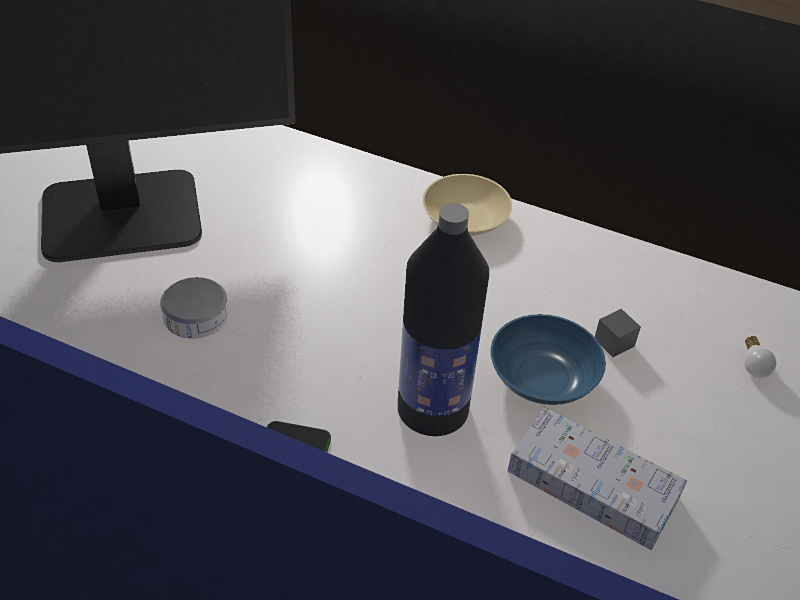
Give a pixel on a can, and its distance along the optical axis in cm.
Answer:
(194, 307), 124.7 cm

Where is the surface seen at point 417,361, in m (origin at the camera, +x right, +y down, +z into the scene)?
(0.019, 0.068, 1.081)

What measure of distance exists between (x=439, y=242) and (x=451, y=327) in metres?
0.098

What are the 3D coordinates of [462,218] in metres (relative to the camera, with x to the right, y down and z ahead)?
(0.062, -0.081, 0.968)

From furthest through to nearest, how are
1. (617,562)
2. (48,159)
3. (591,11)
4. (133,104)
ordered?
(591,11) → (48,159) → (133,104) → (617,562)

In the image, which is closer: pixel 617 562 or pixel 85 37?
pixel 617 562

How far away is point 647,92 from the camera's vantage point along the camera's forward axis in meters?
1.658

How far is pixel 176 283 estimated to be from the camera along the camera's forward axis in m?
1.276

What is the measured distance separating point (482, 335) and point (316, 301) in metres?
0.227

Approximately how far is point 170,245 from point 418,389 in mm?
463

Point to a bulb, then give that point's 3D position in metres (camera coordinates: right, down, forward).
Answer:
(758,359), at (0.450, 0.075, 1.227)

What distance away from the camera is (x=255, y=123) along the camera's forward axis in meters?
1.354

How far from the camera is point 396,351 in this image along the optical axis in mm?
1256

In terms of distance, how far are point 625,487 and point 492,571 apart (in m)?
0.537

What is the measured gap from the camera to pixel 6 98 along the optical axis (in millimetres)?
1239

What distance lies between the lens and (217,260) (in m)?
1.361

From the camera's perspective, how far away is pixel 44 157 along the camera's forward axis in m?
1.505

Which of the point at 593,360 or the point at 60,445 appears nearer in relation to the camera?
the point at 60,445

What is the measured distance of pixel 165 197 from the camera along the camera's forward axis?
1.436 metres
